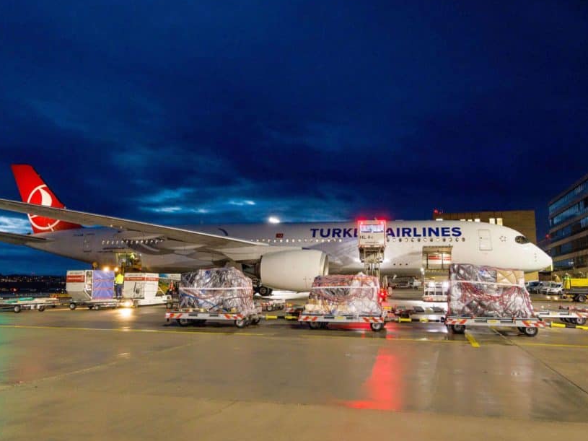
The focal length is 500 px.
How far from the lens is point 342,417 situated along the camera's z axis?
5.20 metres

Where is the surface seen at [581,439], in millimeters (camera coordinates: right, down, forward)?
(2546, 1947, 4654)

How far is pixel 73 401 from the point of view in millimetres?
5659

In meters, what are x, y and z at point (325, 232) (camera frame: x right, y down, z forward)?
(1.52, 0.58, 25.08)

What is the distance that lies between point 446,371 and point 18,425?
5873mm

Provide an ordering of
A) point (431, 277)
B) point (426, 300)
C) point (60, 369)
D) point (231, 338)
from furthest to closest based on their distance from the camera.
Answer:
point (431, 277)
point (426, 300)
point (231, 338)
point (60, 369)

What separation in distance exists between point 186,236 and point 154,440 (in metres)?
17.5

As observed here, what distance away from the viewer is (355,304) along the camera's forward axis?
13.7 m

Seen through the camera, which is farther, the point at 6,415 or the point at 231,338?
the point at 231,338

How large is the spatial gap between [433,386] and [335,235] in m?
18.2

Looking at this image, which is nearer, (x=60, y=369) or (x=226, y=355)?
(x=60, y=369)

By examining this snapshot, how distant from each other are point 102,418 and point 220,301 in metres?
9.26

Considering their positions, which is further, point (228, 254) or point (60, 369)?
point (228, 254)

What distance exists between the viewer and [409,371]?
776 cm

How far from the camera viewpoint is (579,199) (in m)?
79.7

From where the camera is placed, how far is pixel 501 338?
40.5 ft

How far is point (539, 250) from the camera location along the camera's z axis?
2383 cm

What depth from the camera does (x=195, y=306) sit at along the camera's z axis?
14.4m

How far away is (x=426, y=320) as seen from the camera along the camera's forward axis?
16.0 m

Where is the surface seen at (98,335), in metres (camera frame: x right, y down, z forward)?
(-4.84, 2.85, 12.13)

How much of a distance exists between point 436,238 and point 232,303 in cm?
1271

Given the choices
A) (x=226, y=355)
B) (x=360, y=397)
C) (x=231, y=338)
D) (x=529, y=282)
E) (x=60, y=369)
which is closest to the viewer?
(x=360, y=397)

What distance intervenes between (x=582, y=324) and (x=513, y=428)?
39.3 ft
